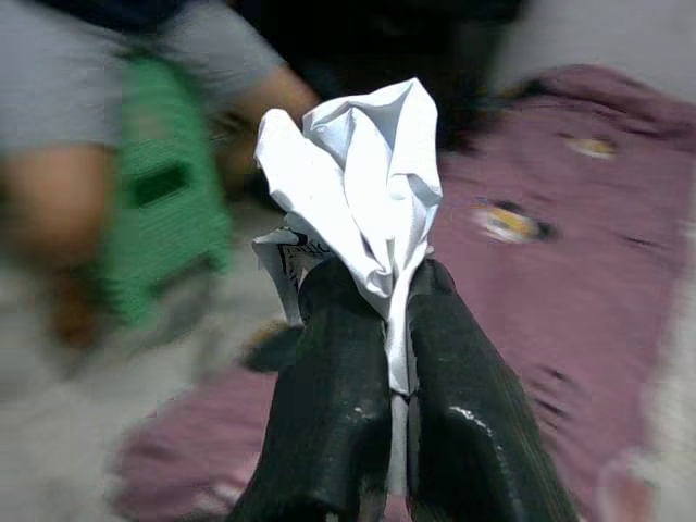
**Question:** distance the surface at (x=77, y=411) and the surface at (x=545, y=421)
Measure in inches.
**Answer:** 33.5 in.

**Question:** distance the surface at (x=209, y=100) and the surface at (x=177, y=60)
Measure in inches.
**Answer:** 3.7 in.

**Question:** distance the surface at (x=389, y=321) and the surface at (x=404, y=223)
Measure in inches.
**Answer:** 0.8 in.

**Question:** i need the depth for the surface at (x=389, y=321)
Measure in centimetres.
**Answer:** 7.0 cm.

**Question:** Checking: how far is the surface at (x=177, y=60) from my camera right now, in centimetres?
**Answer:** 88.0 cm.

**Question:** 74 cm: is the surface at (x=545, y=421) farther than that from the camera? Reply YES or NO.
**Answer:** NO.

